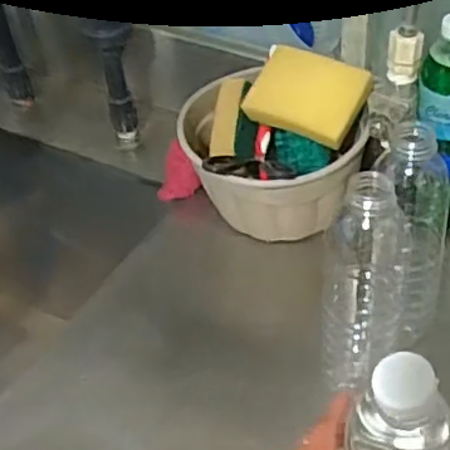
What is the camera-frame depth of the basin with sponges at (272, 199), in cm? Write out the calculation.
Opposite edges: (179, 110), (343, 196)
True size across the view ≈ 17.6 cm
Apparent size = √((343 − 179)² + (196 − 110)²) = 185 px
Focal length ≈ 740 px
Distance = focal length × true size / apparent size = 740 × 17.6 / 185 = 70.4 cm
